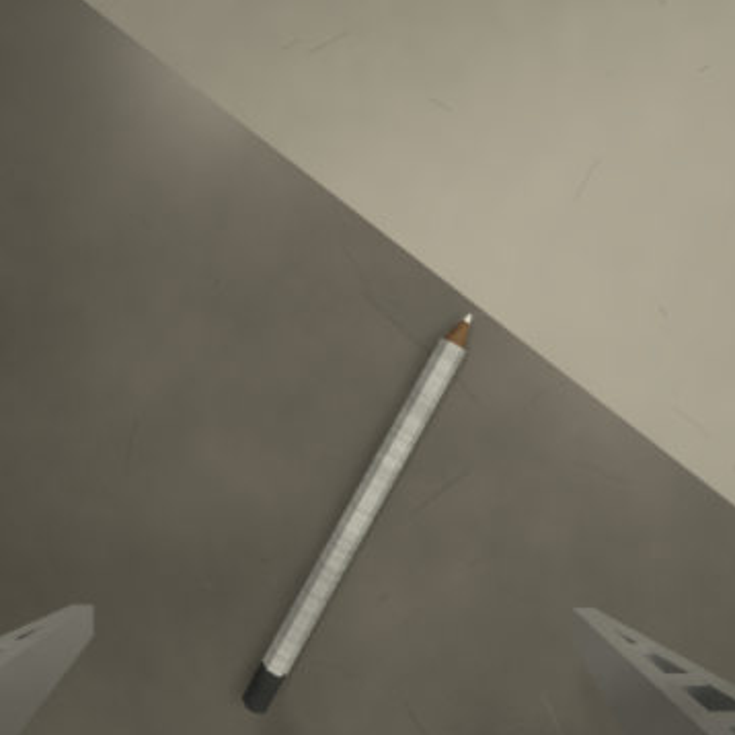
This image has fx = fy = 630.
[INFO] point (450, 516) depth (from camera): 20.6 centimetres.
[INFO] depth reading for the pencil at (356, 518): 19.7 centimetres.
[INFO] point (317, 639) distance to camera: 20.7 centimetres.
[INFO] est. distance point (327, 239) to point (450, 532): 10.4 centimetres.
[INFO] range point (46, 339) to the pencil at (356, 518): 11.6 centimetres.
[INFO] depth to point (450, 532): 20.6 centimetres.
